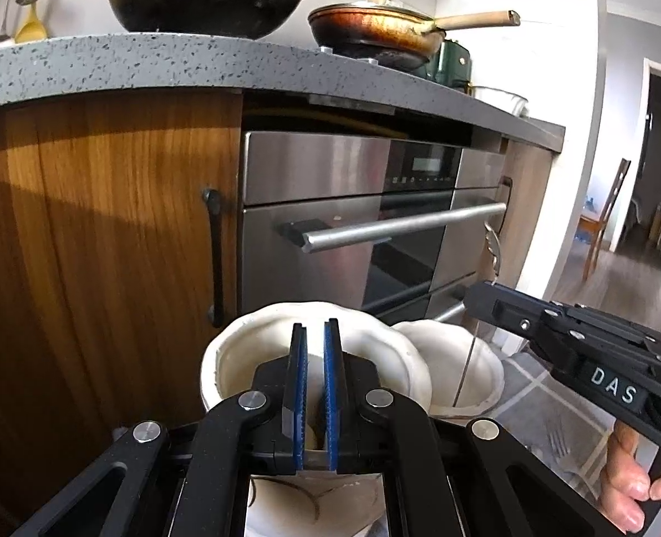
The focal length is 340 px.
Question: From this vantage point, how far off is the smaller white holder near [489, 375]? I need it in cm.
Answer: 18.2

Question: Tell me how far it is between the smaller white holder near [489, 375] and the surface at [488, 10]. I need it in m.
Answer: 1.313

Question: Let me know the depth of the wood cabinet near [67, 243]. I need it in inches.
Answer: 8.9

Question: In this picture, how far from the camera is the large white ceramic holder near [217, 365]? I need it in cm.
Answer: 11.6

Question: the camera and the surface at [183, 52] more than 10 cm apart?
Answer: yes

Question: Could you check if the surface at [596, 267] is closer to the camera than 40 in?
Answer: no

